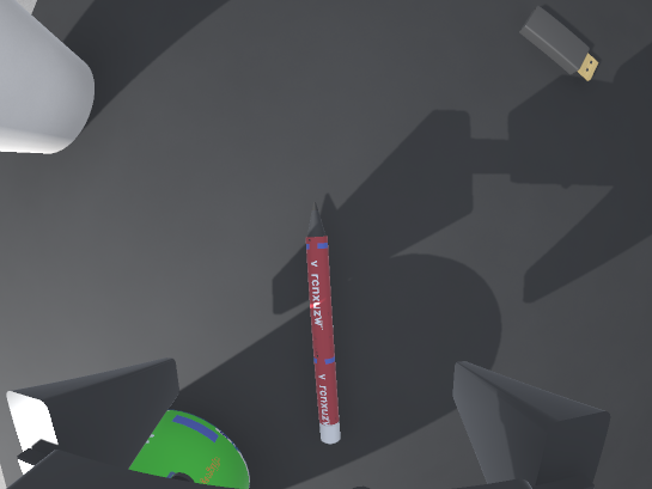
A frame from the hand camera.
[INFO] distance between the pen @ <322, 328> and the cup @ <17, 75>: 0.170 m
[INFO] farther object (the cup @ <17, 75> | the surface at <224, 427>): the surface at <224, 427>
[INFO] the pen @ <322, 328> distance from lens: 0.167 m
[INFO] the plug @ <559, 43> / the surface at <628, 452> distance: 0.255 m
